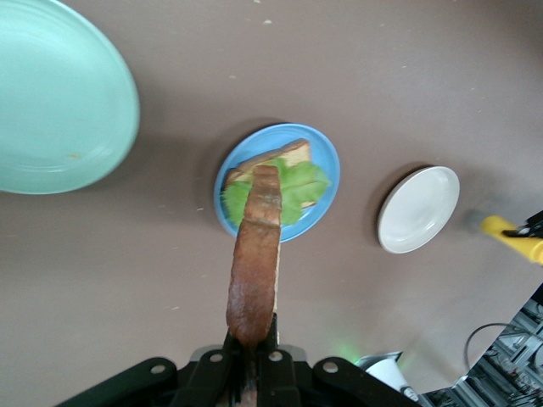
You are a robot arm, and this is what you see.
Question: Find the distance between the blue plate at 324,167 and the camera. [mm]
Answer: ~524 mm

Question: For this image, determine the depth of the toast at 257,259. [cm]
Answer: ~13.2 cm

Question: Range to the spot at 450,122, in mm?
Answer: ~609 mm

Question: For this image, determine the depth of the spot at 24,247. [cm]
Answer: ~40.6 cm

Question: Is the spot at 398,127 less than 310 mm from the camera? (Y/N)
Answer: N

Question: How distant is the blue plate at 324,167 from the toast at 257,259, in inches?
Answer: ~16.1 in

